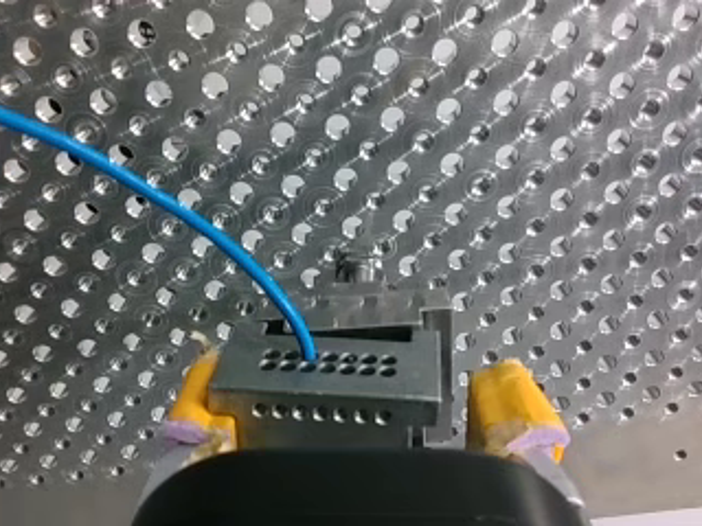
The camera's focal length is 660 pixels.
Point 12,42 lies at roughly 8.7 in from the camera.
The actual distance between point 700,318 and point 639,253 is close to 1.7 in.
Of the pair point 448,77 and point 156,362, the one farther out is point 156,362.
